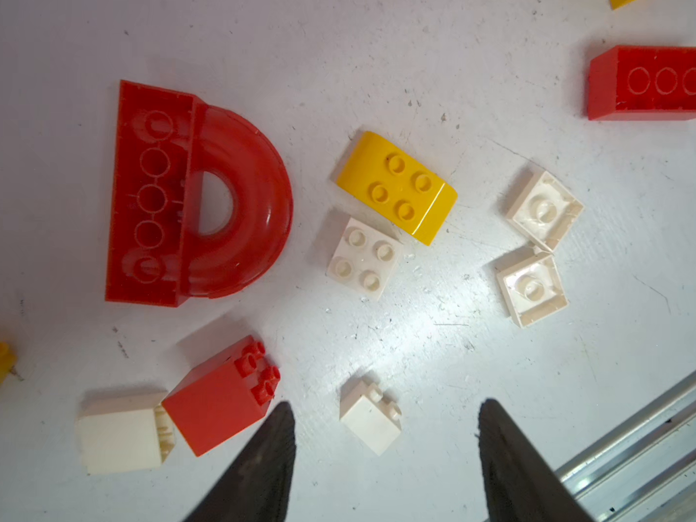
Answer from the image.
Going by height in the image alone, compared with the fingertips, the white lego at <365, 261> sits higher.
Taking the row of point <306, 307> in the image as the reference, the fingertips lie below it.
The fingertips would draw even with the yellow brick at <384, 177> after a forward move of 3.9 inches.
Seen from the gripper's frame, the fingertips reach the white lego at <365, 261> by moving 0.3 inches left, 0.1 inches up and 3.3 inches forward.
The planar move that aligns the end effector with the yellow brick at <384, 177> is 0.1 inches right and 1.5 inches up.
